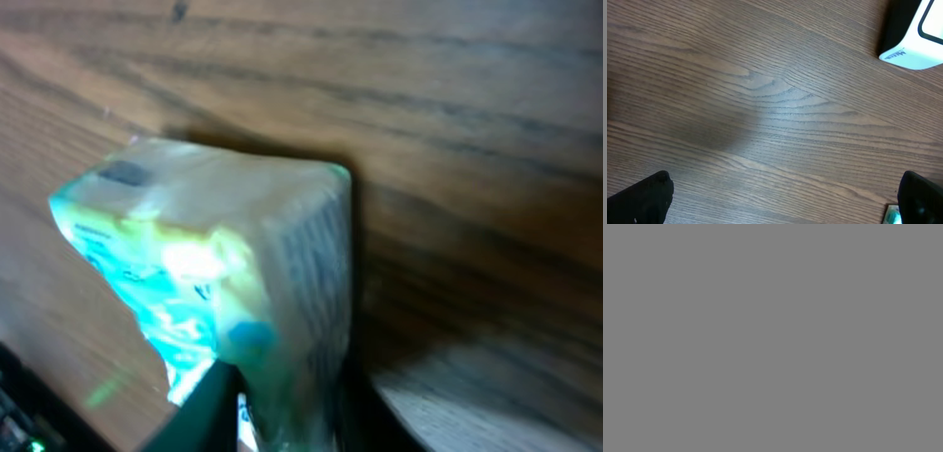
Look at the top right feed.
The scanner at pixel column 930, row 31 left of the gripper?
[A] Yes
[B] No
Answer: B
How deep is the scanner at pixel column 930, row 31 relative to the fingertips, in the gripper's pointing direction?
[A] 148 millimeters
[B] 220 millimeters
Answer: B
